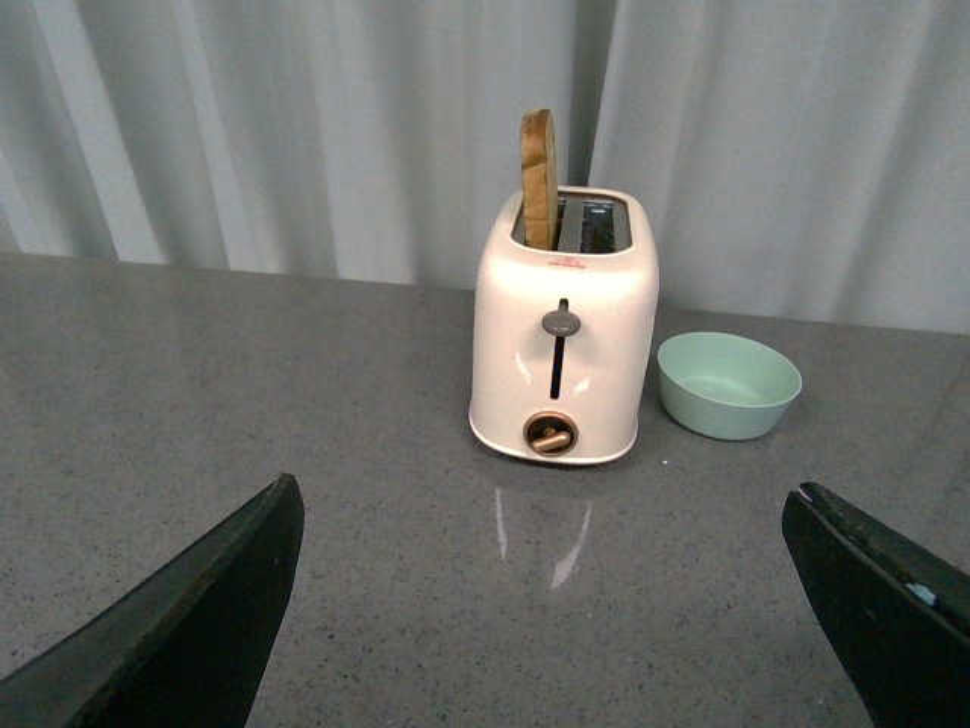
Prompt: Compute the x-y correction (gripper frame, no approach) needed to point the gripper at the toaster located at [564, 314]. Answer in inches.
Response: 1.6 in right, then 3.4 in down.

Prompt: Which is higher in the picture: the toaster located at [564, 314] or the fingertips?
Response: The toaster located at [564, 314].

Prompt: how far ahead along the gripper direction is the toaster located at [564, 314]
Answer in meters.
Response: About 0.261 m.

